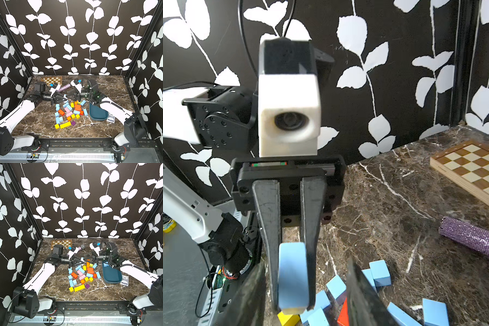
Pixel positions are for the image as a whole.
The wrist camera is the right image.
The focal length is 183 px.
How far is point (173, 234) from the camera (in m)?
0.677
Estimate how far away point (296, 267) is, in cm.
10.8
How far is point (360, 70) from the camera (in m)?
0.552
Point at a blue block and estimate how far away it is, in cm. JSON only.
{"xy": [292, 276], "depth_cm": 10.6}
